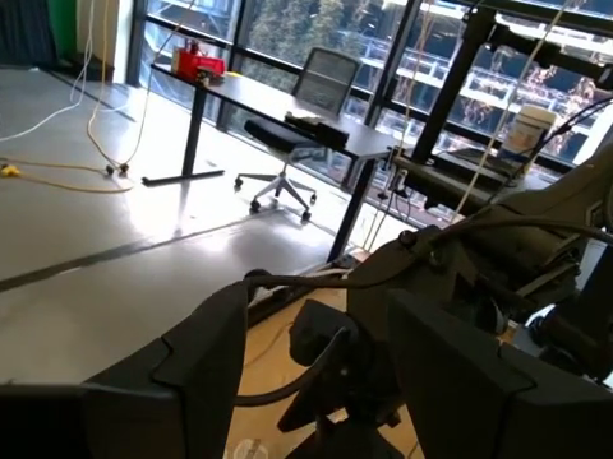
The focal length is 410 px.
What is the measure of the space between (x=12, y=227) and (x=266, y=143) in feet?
5.251

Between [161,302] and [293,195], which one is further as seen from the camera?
[293,195]

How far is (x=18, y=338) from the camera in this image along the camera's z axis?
1.415m

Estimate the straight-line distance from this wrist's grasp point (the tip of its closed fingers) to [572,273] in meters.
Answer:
0.268

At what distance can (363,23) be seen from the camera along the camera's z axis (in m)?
3.357

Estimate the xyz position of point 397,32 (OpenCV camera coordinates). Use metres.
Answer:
(0.694, -1.517, 3.235)

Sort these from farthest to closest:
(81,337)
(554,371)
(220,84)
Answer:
(220,84), (81,337), (554,371)

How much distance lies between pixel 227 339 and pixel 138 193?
2816 millimetres

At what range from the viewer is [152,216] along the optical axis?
2.463m

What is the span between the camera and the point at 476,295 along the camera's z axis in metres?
0.272

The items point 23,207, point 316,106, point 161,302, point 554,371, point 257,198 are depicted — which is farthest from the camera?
point 257,198

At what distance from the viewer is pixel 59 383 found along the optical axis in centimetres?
131.8

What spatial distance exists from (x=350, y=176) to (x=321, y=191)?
277 mm

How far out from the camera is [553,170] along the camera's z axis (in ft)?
9.960

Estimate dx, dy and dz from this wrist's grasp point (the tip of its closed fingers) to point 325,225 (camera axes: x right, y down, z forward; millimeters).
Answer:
(127, -53, 2994)

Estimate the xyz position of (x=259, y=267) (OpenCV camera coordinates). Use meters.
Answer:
(-0.271, 0.215, 2.353)

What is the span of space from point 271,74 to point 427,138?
3036mm

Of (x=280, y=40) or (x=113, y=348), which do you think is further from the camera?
(x=280, y=40)

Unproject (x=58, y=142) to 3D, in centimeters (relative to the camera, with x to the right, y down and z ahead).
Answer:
(-185.4, -65.3, 294.5)

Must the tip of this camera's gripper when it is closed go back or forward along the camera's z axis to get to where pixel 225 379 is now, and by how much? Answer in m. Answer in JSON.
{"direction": "back", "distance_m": 0.028}

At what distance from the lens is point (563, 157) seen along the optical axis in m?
3.037

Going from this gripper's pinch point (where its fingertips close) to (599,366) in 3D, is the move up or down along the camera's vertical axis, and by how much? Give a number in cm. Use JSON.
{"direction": "down", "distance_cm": 16.3}

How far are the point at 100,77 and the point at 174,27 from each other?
1050 mm

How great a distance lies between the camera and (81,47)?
14.660ft

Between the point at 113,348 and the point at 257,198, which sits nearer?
the point at 113,348

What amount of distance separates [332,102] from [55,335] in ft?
7.343

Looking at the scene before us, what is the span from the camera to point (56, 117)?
3.318 metres
